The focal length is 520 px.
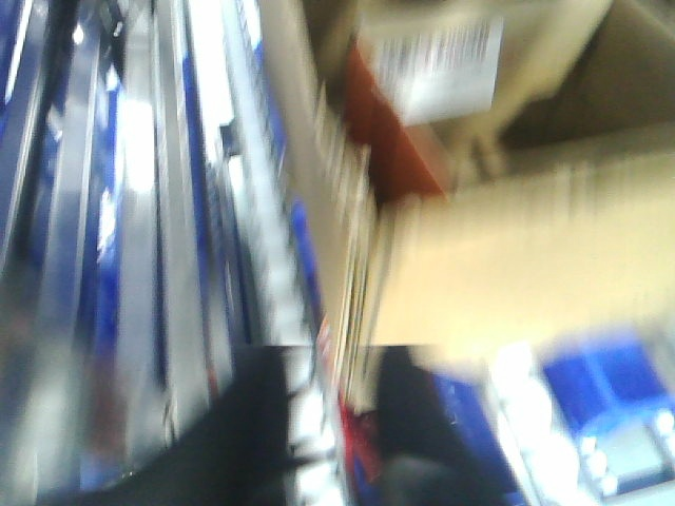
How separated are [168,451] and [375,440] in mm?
34

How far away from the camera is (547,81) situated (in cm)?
41.5

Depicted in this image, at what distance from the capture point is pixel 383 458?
0.079 m

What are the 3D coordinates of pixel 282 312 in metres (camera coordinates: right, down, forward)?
(-0.033, 0.065, 0.408)

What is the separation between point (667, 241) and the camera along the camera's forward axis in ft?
0.802

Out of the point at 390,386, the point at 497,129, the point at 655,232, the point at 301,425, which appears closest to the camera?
the point at 390,386

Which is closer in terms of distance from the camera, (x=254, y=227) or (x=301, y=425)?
(x=301, y=425)

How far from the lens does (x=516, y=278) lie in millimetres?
240

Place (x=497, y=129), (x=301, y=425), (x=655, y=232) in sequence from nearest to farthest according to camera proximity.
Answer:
1. (x=655, y=232)
2. (x=301, y=425)
3. (x=497, y=129)

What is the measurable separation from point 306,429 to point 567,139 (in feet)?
1.029

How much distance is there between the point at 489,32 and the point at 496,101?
2.94 inches

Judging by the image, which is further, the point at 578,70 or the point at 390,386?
the point at 578,70

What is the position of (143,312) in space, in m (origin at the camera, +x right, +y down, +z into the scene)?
(-0.129, 0.060, 0.376)

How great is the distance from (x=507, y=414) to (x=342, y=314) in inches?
6.17

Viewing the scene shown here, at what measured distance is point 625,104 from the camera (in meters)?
0.381

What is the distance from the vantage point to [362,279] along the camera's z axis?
0.217m

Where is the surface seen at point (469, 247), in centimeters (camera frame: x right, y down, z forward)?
(5.7, 0.7, 20.5)

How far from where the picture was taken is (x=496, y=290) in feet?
0.808

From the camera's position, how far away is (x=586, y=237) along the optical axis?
0.221 meters

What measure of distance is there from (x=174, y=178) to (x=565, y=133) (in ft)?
1.096

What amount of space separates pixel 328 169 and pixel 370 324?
0.078 m

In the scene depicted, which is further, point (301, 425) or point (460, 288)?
point (301, 425)

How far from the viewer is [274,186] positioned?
0.458 metres
